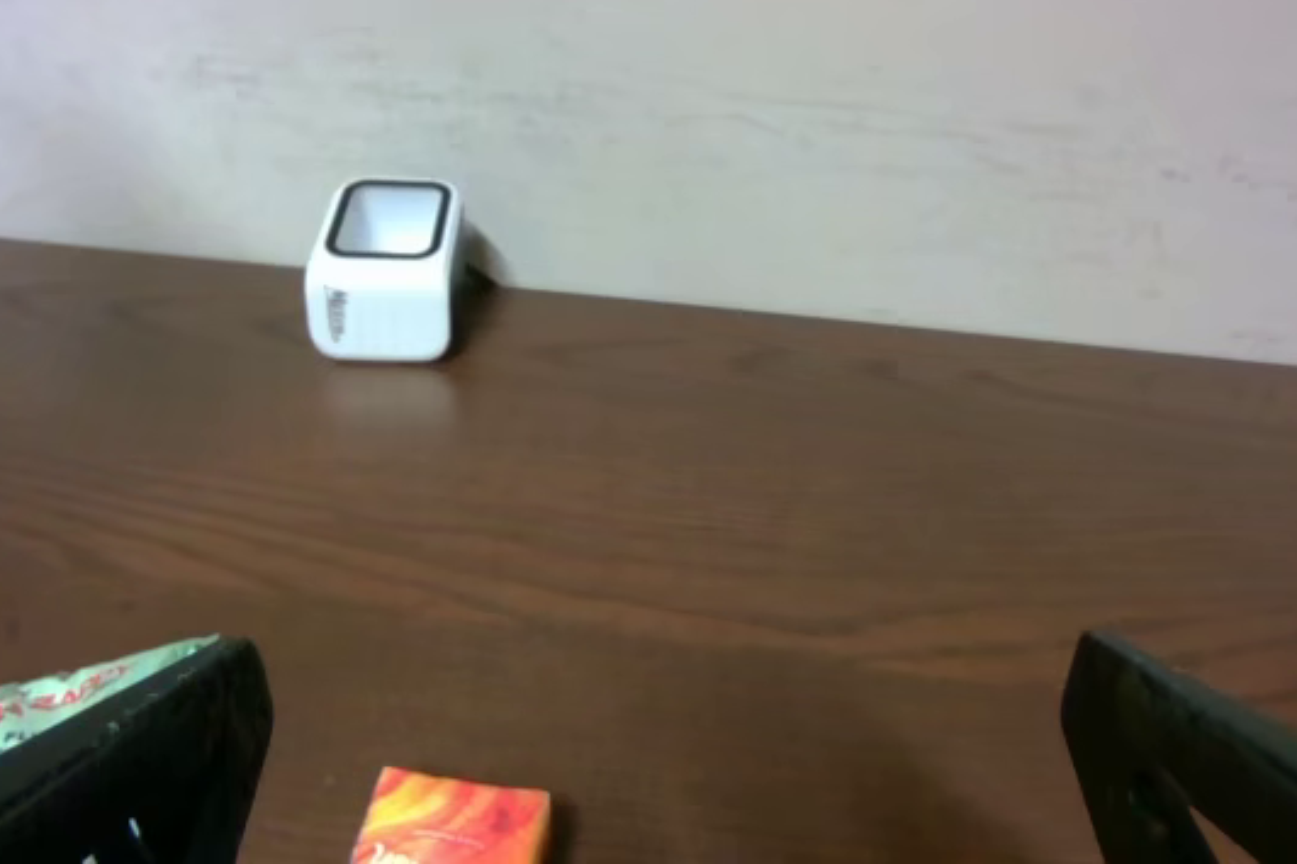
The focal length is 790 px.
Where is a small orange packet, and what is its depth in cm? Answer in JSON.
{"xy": [439, 818], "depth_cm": 21.6}
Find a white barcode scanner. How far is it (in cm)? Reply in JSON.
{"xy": [385, 251], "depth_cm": 48.7}
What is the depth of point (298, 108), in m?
0.57
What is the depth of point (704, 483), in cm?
40.6
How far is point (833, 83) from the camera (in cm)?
51.2
